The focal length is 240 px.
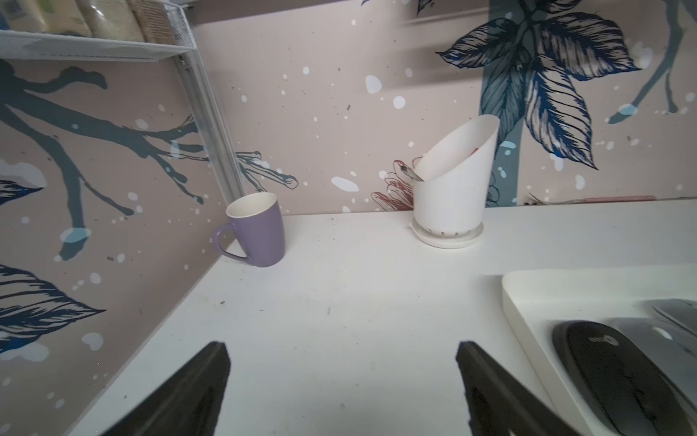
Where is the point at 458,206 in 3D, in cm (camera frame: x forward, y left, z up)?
(36.5, -17.0, 1.0)

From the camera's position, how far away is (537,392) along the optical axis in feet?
0.742

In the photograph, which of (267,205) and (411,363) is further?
(267,205)

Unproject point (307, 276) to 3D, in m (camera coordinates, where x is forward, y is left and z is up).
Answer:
(0.398, 0.061, -0.096)

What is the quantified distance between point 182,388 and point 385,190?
1.710ft

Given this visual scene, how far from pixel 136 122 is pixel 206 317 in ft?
1.007

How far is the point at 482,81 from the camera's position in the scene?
448mm

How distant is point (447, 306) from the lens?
0.315m

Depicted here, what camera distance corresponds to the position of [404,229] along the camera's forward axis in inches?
18.59

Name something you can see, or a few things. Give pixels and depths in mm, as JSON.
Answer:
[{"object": "box", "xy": [528, 287], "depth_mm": 295}]

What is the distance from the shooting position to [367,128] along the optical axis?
508mm

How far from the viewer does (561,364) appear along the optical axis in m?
0.241

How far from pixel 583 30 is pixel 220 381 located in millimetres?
636

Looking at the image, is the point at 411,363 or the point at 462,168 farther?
the point at 462,168

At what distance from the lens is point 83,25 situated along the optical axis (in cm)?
25.4

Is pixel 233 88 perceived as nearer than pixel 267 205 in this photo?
No

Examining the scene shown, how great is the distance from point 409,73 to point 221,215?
486mm

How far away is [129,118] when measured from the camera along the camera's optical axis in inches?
14.85
